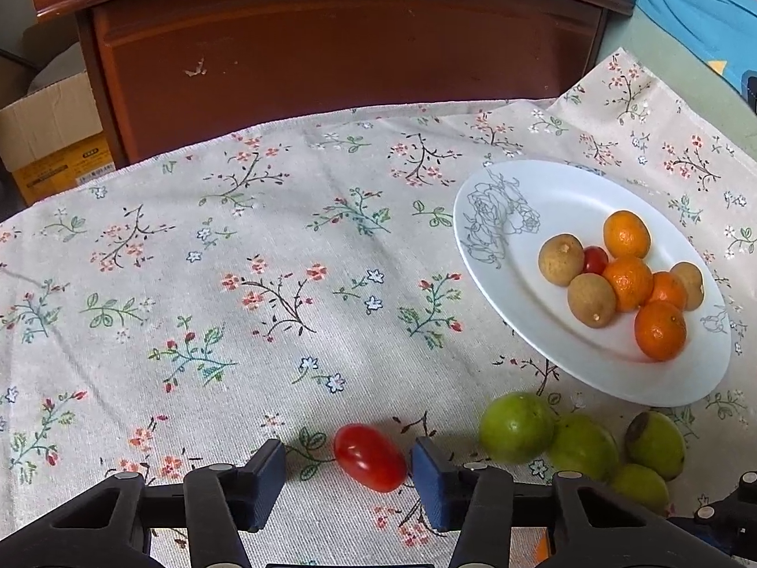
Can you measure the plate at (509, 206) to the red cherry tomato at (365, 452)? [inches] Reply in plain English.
A straight line from the plate at (509, 206) to the red cherry tomato at (365, 452) would be 7.5in long.

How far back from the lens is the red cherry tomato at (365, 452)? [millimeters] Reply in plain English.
The depth of the red cherry tomato at (365, 452) is 156mm.

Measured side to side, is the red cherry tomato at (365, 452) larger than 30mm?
no

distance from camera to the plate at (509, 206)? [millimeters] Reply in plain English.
Along the camera's viewing axis, the plate at (509, 206) is 257mm out.

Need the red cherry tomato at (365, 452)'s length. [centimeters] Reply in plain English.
The span of the red cherry tomato at (365, 452) along its longest direction is 3.1cm.

